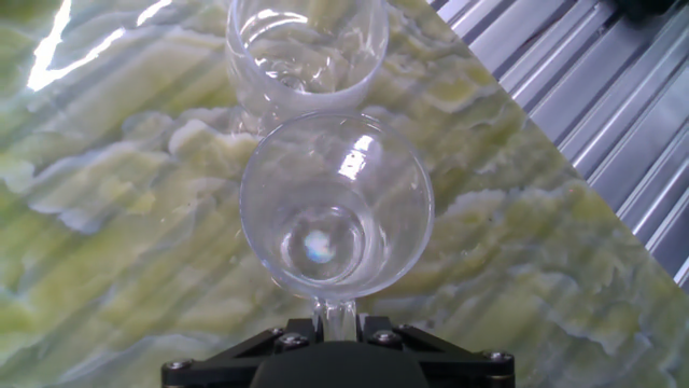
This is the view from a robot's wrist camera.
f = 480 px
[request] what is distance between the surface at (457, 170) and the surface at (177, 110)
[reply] 222 mm
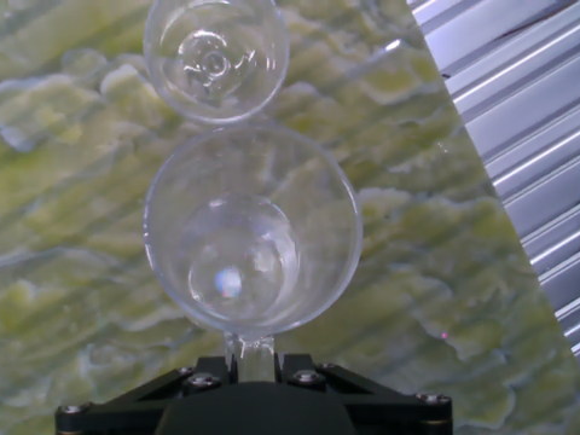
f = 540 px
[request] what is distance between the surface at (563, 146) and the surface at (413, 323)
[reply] 198 mm
